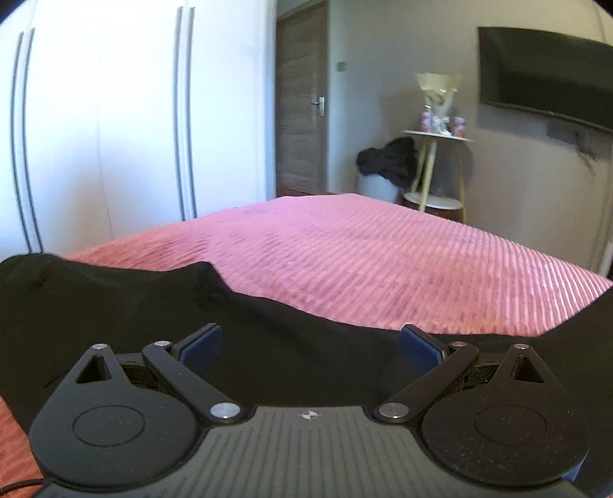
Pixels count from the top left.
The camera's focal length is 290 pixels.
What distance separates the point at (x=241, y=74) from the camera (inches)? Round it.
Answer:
The depth of the point at (x=241, y=74) is 52 inches.
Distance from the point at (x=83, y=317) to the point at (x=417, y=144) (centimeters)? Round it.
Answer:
The point at (x=417, y=144) and the point at (x=83, y=317) sit about 212 centimeters from each other.
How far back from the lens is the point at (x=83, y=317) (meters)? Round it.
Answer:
The range from the camera to the point at (x=83, y=317) is 0.24 meters.
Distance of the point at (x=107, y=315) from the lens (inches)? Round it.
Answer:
Measured from the camera, the point at (x=107, y=315) is 10 inches away.
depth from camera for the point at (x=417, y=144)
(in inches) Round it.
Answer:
The camera sees the point at (x=417, y=144) at a depth of 74 inches.
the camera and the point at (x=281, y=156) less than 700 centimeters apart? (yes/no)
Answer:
Yes.
